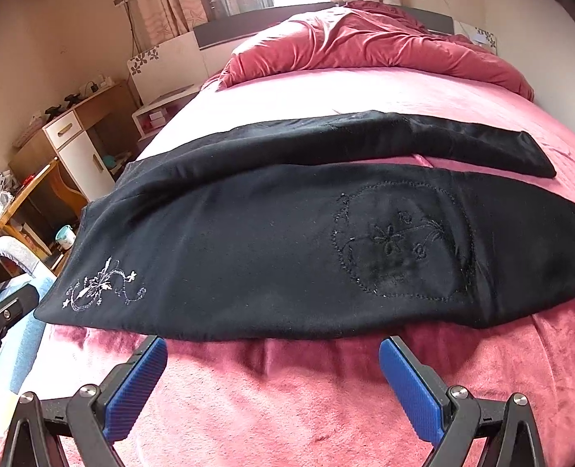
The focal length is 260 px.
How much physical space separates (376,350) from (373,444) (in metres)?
0.069

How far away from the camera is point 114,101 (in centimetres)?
145.3

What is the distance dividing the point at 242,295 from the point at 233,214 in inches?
3.93

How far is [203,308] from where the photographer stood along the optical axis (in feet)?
0.648

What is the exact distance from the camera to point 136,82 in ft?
4.647

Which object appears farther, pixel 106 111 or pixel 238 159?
pixel 106 111

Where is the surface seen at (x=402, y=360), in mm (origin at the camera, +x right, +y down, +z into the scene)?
(49, 52, 90)

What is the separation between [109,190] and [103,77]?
104.7 centimetres

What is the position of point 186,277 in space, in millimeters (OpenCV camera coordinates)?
(-93, 39, 222)

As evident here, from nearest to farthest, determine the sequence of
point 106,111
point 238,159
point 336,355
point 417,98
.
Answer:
point 336,355
point 238,159
point 417,98
point 106,111

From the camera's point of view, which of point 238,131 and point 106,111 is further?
point 106,111

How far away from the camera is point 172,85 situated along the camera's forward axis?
1487 millimetres

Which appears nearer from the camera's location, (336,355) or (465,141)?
(336,355)

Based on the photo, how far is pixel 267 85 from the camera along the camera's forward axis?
0.771 m

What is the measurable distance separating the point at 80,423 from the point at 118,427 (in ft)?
0.053

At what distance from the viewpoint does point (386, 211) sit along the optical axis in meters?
0.233

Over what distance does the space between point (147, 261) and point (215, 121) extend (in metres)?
0.443

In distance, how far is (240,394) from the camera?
0.503ft

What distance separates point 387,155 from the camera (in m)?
0.294

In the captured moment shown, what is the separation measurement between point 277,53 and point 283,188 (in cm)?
88.3

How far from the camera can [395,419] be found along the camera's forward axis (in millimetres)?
125

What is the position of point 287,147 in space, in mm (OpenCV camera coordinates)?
(1, -104, 298)

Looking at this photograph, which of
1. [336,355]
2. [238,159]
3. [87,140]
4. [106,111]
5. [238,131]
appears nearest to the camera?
[336,355]
